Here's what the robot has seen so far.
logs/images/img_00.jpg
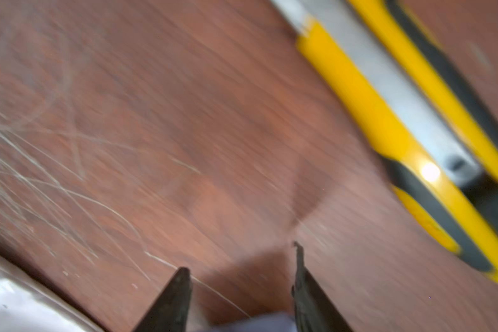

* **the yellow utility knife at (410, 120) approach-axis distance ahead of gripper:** 0.008 metres
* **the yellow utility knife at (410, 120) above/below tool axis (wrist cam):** 0.067 metres up
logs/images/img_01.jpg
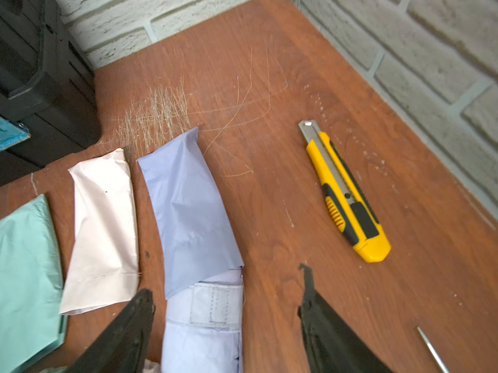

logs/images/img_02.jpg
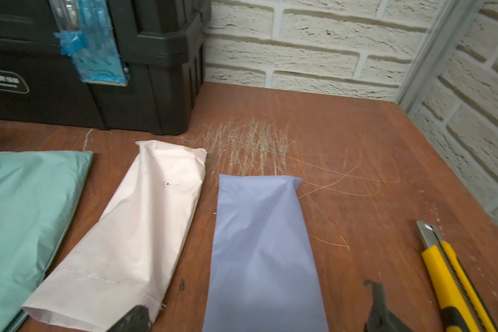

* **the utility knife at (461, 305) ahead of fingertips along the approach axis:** 0.059 metres
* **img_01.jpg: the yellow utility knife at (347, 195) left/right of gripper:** Right
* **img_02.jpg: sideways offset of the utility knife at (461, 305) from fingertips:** 0.158 metres right
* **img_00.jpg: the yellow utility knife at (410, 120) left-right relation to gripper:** Right
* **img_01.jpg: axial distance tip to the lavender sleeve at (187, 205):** 0.124 metres
